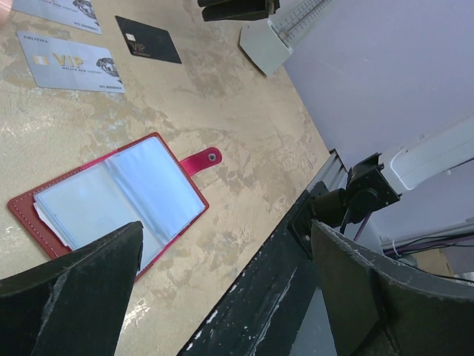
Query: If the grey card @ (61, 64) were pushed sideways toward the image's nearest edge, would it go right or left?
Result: Left
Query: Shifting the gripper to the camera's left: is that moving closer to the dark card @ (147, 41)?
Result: Yes
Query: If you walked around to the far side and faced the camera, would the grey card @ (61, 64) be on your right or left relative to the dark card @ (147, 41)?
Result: Right
